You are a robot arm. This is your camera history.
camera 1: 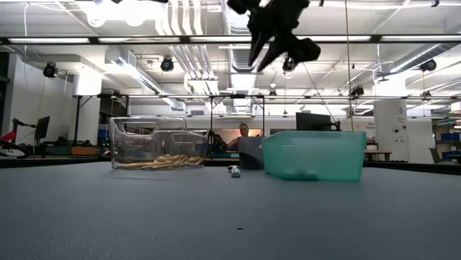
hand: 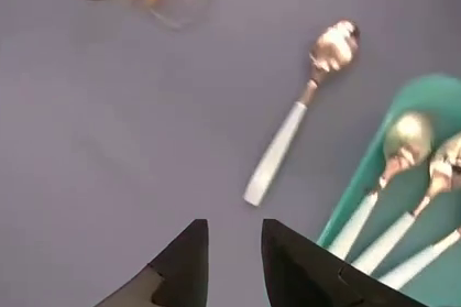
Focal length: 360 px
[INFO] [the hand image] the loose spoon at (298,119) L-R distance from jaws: 0.058 meters to the right
